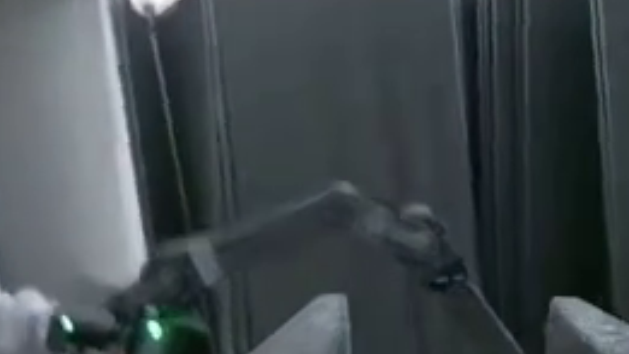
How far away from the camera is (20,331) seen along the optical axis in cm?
91.5

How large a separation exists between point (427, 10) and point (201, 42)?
75.3cm

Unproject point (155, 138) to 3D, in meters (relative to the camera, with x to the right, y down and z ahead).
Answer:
(-0.535, -0.131, 2.728)

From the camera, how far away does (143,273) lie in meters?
0.777

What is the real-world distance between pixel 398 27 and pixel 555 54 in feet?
2.027

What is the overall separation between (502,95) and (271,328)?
1128mm

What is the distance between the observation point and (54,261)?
3433mm

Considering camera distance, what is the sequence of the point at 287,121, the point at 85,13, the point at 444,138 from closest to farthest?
the point at 287,121 → the point at 444,138 → the point at 85,13

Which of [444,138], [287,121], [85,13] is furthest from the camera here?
[85,13]

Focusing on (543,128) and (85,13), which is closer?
(543,128)

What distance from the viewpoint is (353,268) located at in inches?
95.60

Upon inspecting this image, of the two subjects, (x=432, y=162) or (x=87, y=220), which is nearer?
(x=432, y=162)

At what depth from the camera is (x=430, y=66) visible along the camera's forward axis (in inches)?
99.37

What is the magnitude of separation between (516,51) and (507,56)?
37mm

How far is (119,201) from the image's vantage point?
3.462 meters

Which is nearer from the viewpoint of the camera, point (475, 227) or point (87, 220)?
point (475, 227)

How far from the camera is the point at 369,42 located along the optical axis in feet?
7.982

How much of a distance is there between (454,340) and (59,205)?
180.3cm

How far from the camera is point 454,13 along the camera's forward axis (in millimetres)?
2573

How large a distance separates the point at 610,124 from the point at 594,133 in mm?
143

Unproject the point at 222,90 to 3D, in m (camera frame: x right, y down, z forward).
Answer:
(-0.251, -0.244, 2.238)

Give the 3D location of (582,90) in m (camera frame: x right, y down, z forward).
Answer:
(0.966, -0.313, 2.734)

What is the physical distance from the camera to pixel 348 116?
7.870 feet
